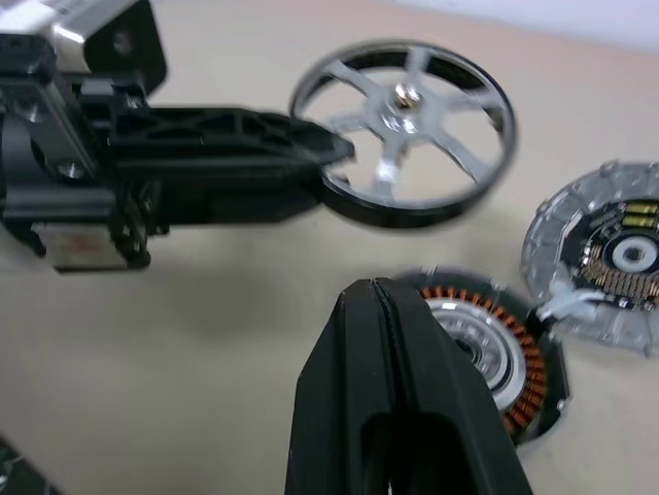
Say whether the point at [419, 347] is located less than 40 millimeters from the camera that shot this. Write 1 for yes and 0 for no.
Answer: 0
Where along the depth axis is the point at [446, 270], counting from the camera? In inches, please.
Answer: 8.1
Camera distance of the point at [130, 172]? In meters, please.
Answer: 0.114
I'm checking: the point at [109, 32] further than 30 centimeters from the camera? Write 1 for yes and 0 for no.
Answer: 0
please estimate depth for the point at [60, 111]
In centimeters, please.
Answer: 9.5
